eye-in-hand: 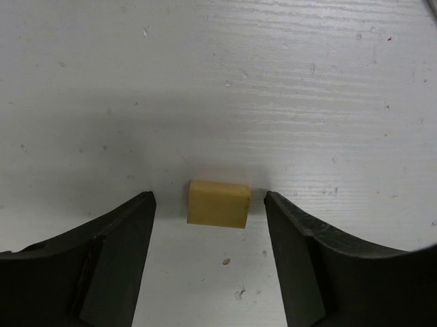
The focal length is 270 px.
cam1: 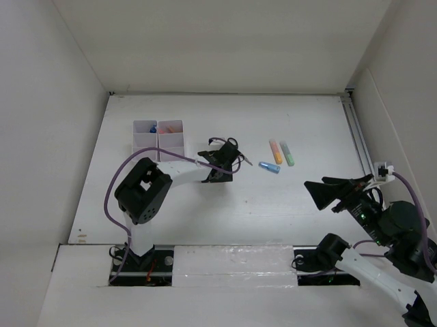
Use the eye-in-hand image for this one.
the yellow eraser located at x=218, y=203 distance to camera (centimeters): 14
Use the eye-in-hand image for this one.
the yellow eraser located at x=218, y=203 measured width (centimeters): 3
